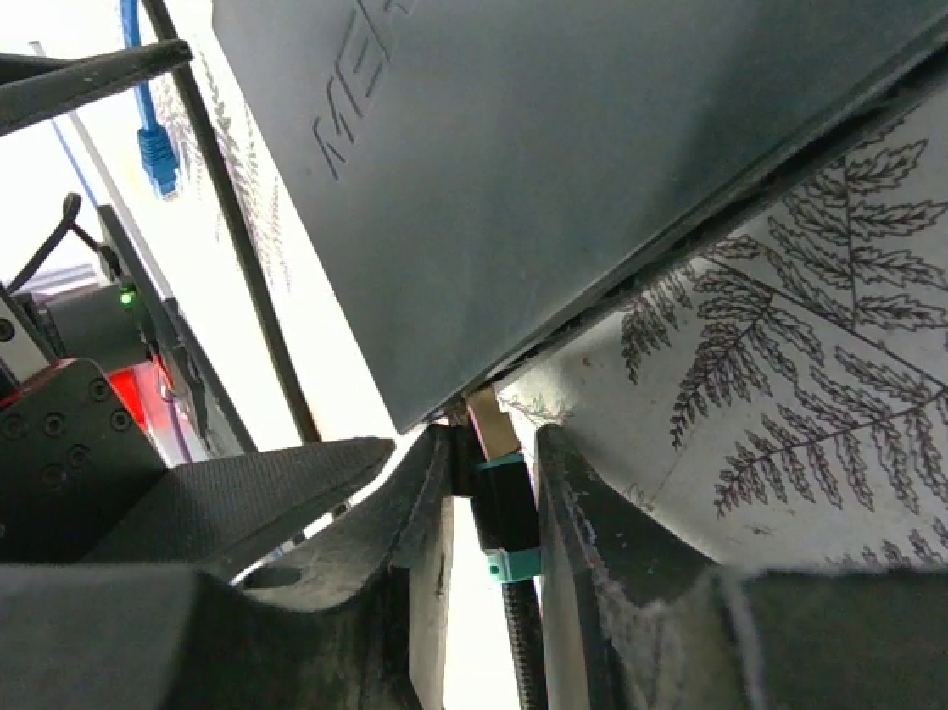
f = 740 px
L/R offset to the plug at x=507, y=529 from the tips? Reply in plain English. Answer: Measured left/right from the fingertips, the plug at x=507, y=529 sits 0.2 cm right.
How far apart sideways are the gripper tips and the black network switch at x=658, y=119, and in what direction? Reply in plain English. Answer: I need to move sideways to line up with the black network switch at x=658, y=119, and the move is 1.5 cm right.
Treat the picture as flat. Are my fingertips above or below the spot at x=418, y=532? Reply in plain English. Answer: In the picture, the fingertips are above the spot at x=418, y=532.
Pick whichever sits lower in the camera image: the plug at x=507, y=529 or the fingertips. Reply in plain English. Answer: The plug at x=507, y=529 is lower in the camera image.
